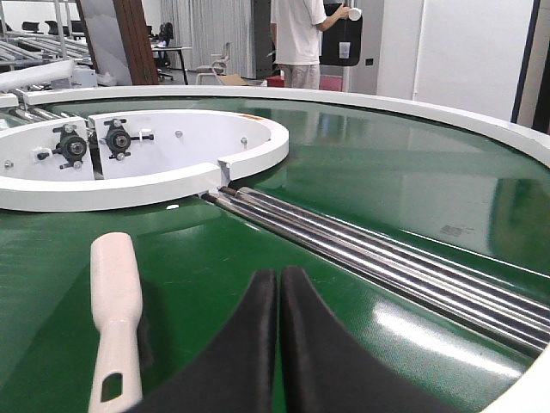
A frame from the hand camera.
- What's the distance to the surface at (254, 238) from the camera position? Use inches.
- roughly 21.3in
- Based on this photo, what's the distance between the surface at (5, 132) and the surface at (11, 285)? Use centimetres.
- roughly 58.3cm
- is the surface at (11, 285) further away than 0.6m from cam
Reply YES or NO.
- NO
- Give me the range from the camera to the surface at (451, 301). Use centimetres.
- roughly 42.3cm
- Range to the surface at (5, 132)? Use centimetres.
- roughly 89.5cm
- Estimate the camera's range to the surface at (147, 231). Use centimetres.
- roughly 55.6cm
